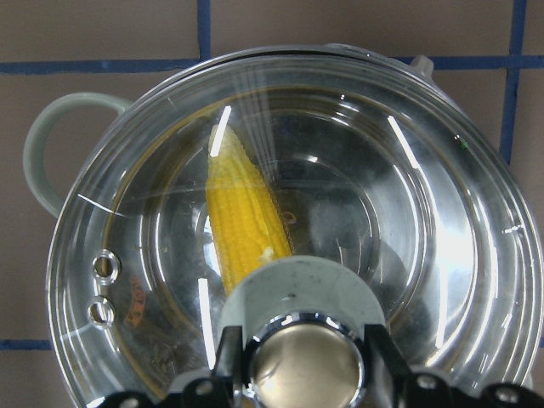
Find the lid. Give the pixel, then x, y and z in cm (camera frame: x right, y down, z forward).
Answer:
(426, 213), at (9.1, 0.8, 24.0)

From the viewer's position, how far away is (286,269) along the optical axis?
0.161 metres

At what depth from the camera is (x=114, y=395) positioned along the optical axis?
0.340ft

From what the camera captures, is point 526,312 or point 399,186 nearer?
point 526,312

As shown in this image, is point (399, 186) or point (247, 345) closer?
point (247, 345)

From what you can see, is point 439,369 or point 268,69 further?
point 439,369

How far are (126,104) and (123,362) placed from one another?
0.142 metres

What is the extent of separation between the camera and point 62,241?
0.194 metres

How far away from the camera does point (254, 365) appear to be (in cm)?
13.9

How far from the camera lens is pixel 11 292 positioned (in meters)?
0.343

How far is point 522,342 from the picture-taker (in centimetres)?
19.9

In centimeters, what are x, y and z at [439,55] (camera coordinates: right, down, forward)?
(12.6, -11.3, 30.4)

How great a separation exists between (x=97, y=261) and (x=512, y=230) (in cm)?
21.5

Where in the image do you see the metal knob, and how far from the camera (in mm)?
[306,361], 138 mm

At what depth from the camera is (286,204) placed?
0.943 ft

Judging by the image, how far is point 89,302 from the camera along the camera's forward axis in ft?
0.688

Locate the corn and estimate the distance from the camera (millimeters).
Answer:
(243,220), 239 millimeters

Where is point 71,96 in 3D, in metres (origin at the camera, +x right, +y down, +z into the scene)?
(-0.102, -0.052, 0.194)

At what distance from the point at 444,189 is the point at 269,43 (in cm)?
17.4

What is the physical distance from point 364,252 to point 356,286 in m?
0.129
